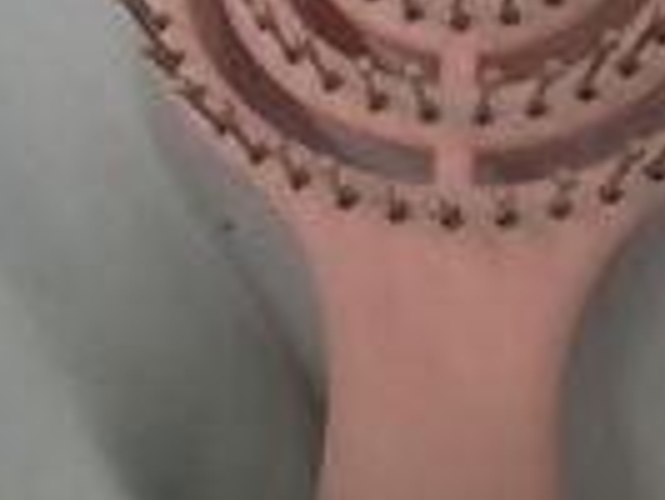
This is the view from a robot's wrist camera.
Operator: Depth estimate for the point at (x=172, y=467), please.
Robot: approx. 11.8 centimetres
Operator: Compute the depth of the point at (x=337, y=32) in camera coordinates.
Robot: approx. 10.7 centimetres
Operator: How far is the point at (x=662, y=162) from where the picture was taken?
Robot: approx. 9.7 centimetres
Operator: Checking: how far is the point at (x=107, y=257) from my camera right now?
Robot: approx. 12.1 centimetres
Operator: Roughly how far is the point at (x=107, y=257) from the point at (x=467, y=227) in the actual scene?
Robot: approx. 4.4 centimetres
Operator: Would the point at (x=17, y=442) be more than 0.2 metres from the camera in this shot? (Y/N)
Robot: N
